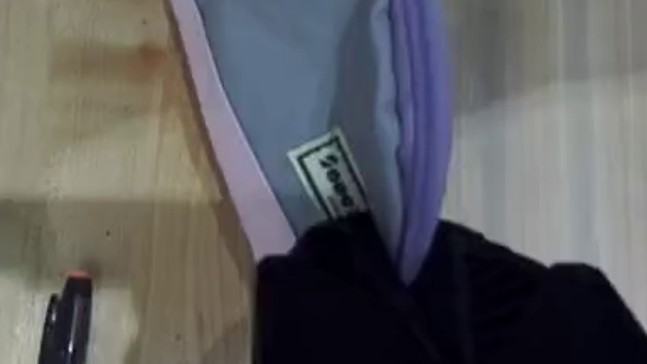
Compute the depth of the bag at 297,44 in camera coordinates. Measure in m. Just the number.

0.194

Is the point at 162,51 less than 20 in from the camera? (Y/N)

Y

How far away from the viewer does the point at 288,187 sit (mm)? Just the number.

200

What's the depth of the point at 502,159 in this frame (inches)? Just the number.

11.7

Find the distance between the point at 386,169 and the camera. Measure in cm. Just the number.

17.9

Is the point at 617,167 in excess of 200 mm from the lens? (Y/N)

Y

